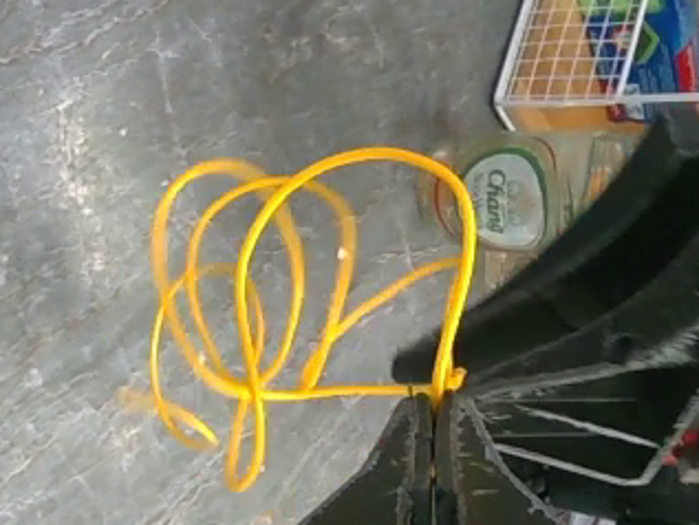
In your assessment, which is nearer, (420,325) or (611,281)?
(611,281)

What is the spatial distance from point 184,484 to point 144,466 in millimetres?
23

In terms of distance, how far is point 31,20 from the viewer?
0.298 meters

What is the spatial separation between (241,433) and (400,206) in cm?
15.2

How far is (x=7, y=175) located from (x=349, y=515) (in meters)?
0.235

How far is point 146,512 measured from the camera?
0.347 metres

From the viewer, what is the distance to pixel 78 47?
31.1 cm

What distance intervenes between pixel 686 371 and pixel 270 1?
0.247 m

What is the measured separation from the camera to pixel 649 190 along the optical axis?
22.5 cm

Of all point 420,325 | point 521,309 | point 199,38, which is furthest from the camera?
point 420,325

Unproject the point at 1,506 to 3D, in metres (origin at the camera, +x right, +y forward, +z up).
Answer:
(-0.116, 0.299, -0.082)

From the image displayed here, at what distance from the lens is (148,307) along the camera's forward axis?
341 mm

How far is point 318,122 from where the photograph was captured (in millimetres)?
409

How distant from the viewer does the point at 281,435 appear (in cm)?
40.4

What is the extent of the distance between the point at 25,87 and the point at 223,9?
0.095 m

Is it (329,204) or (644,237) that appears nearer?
(644,237)

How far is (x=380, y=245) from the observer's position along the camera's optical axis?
45.2cm

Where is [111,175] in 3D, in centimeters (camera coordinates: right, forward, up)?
(-8.5, 32.4, 3.1)

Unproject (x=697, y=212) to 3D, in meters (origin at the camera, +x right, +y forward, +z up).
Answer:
(0.095, 0.228, 0.014)

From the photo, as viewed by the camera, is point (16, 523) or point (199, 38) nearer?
point (16, 523)

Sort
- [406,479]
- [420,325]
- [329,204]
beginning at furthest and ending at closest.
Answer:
[420,325], [329,204], [406,479]

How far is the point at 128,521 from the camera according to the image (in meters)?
0.340

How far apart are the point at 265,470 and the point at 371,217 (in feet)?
0.449
